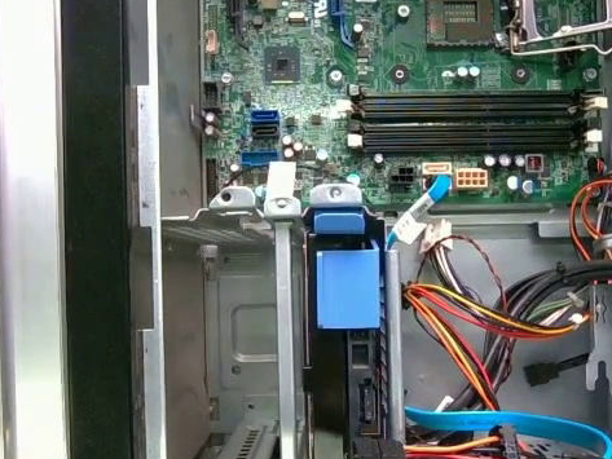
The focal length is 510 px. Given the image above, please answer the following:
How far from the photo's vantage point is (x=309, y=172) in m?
0.32

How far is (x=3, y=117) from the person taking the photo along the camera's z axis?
16.4 centimetres

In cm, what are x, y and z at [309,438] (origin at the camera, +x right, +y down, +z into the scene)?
(0.1, 7.3, 17.3)

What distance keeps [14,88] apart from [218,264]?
181 millimetres

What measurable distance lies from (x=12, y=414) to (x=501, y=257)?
27.1 cm

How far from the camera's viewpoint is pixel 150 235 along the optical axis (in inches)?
6.53

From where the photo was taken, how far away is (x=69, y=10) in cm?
16.5

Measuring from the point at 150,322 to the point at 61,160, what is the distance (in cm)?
5.6

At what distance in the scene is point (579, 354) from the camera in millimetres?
312

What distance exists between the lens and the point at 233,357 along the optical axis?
325mm

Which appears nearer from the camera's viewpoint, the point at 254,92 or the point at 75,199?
the point at 75,199

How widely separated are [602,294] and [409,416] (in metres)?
0.13

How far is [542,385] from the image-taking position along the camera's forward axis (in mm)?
316

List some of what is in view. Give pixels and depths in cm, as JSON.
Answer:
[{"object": "disk", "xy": [348, 336], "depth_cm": 17.3}, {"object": "drive cage", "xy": [241, 326], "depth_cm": 32.7}]

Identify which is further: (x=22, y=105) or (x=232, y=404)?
(x=232, y=404)

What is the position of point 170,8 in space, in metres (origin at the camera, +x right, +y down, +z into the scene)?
(-0.069, -0.114, 0.277)

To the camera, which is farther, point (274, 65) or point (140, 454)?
point (274, 65)

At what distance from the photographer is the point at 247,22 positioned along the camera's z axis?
32.6cm
